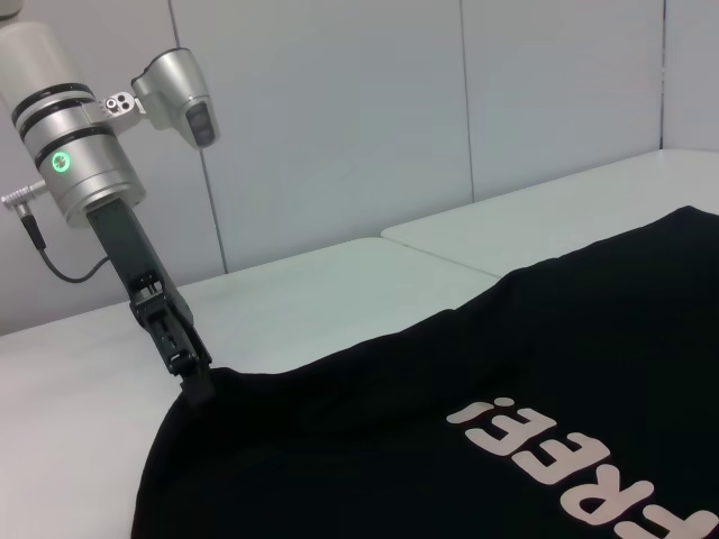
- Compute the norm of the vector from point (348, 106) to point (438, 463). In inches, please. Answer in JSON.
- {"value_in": 23.2}
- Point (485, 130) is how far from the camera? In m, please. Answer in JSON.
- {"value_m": 1.012}
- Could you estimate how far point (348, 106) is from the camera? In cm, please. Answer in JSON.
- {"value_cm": 89.8}
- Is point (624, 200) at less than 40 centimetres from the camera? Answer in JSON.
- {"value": false}
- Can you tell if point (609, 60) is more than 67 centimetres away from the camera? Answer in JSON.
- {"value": true}
